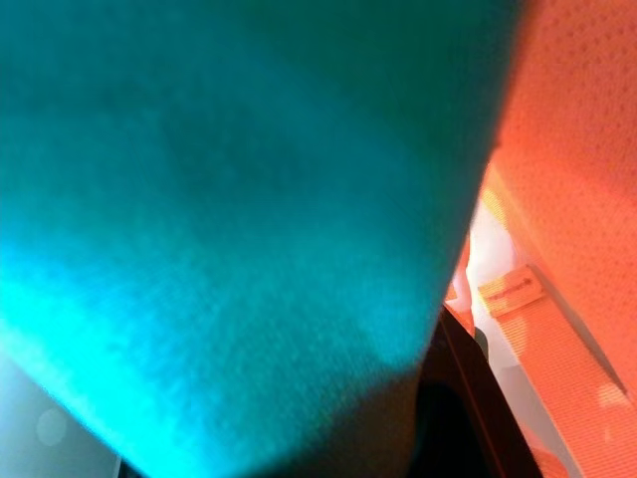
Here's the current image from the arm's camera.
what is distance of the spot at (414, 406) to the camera Approx. 6.4cm.
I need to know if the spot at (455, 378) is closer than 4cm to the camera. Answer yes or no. No.
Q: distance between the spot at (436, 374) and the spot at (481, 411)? Approx. 0.8cm.
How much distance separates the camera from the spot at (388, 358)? Approx. 6.0cm.
